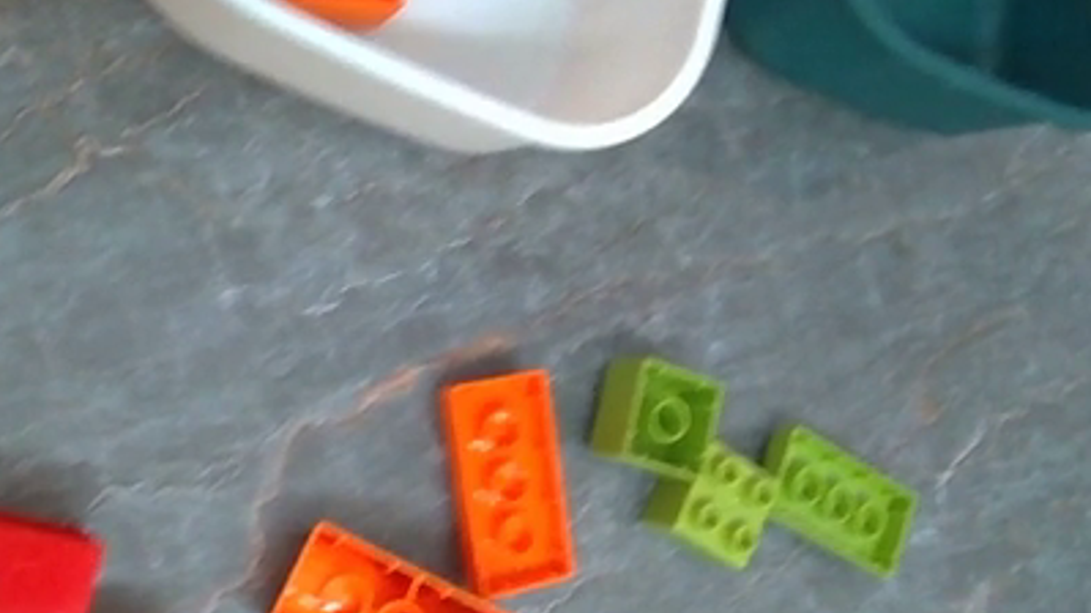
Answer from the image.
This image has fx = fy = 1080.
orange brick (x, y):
(507, 480)
